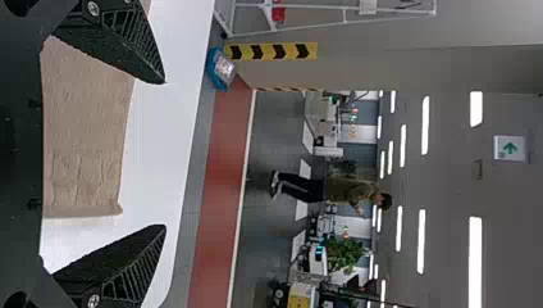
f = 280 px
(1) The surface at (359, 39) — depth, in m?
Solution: ~2.061 metres
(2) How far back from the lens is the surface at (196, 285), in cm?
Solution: ~221.0 centimetres
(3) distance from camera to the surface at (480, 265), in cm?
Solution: ~320.5 centimetres
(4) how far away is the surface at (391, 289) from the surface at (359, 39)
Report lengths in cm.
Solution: ~865.3 centimetres
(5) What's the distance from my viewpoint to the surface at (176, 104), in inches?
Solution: ~18.7 inches
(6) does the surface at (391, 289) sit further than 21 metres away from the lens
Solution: no
